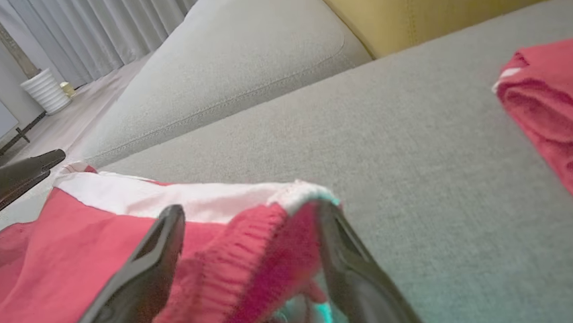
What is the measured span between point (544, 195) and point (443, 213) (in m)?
0.039

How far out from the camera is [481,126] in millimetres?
195

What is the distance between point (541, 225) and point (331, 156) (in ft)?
0.360

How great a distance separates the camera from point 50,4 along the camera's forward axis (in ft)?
10.706

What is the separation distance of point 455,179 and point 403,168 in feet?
0.085

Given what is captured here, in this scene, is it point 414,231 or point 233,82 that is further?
point 233,82

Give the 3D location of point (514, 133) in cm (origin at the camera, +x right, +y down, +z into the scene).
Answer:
(11.5, -1.4, 18.2)

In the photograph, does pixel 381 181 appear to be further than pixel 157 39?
No

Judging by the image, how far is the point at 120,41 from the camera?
353.5 centimetres

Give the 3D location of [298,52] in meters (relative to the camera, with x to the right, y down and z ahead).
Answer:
(0.016, -0.168, 0.532)

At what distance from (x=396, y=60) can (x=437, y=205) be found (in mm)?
197

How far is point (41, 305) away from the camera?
144mm

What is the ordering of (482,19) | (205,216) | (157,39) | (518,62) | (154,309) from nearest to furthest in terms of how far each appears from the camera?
(154,309), (205,216), (518,62), (482,19), (157,39)

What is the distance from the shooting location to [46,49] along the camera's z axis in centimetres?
349.0

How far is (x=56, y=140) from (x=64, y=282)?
256.7cm

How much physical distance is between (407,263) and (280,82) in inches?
16.02

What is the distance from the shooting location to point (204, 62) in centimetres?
61.8

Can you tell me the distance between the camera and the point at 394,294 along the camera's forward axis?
7.3 cm

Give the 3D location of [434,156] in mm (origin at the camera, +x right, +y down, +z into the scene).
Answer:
(78, -2, 186)

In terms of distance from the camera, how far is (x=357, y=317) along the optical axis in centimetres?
7.3

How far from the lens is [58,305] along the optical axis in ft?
0.460

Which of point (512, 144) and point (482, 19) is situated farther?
point (482, 19)

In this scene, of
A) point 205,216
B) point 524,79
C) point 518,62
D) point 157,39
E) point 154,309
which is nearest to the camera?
point 154,309
